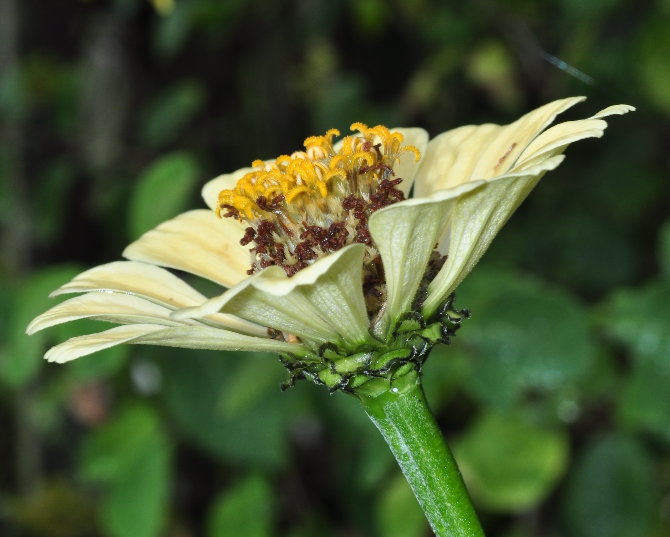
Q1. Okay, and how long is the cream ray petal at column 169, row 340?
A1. 24 millimetres

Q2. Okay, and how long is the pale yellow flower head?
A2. 61 millimetres

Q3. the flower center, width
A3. 20 millimetres

